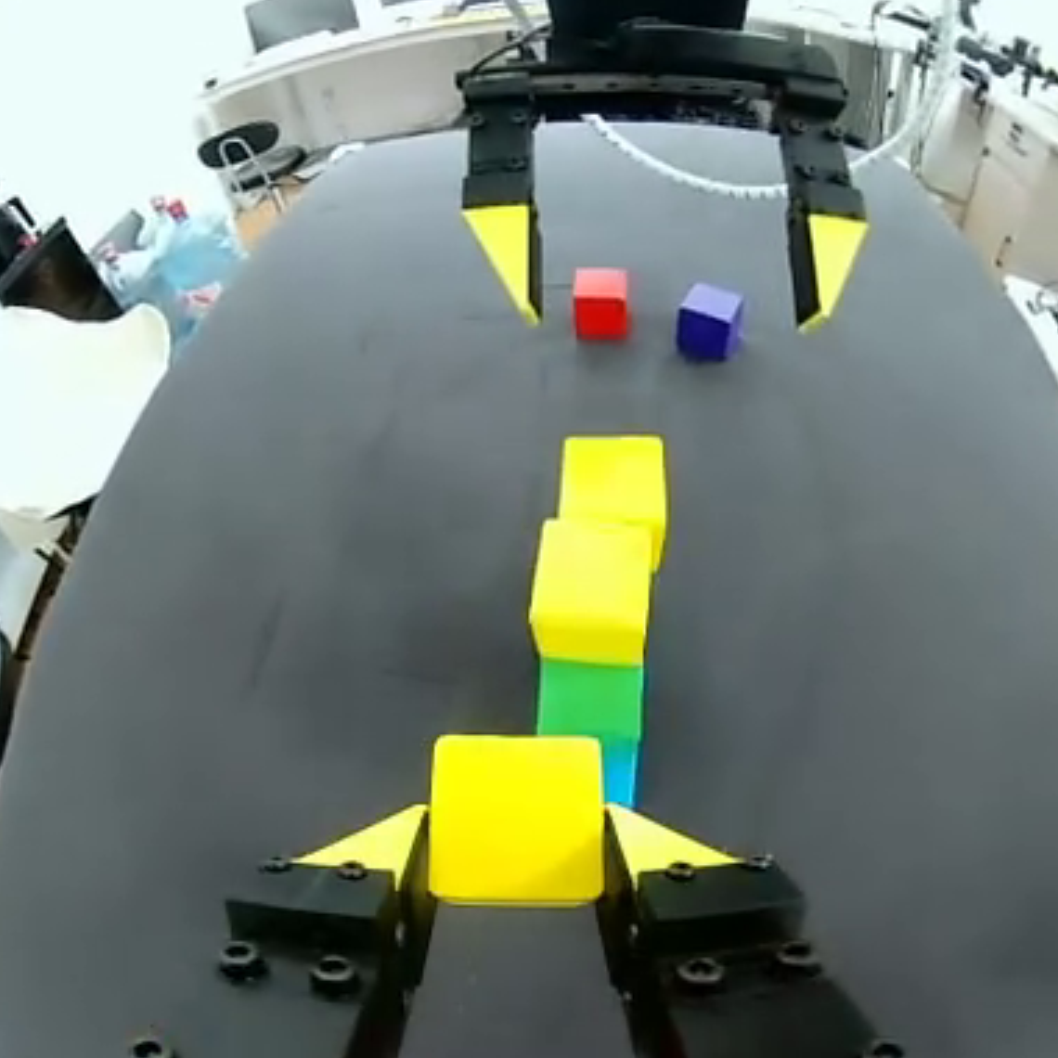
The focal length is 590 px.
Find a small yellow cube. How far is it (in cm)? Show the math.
Location: (588, 594)
Opposite edges: (583, 662), (599, 521)
Span in the image = sqrt((599 - 583)^2 + (662 - 521)^2) = 142 px
Actual span: about 4.0 cm
Depth = focal length * actual span / span in the image = 590 * 4.0 / 142 = 16.6 cm
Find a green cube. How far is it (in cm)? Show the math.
Location: (583, 697)
Opposite edges: (538, 697), (641, 705)
Span in the image = sqrt((641 - 538)^2 + (705 - 697)^2) = 103 px
Actual span: about 3.0 cm
Depth = focal length * actual span / span in the image = 590 * 3.0 / 103 = 17.2 cm
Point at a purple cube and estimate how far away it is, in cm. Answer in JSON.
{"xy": [714, 313], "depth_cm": 28.1}
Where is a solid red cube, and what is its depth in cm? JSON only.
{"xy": [602, 288], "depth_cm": 30.0}
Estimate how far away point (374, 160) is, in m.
0.52
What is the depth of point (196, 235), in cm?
142.2
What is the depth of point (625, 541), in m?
0.16
